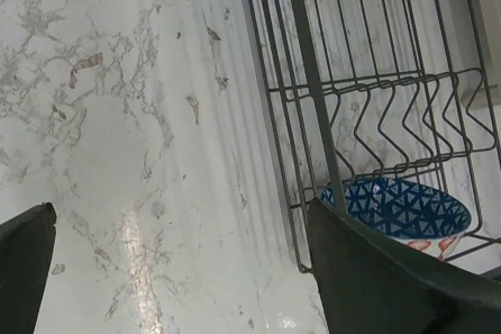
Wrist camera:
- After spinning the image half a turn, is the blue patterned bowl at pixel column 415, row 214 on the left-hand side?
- Yes
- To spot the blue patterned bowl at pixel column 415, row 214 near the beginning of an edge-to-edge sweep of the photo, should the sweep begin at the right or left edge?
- Right
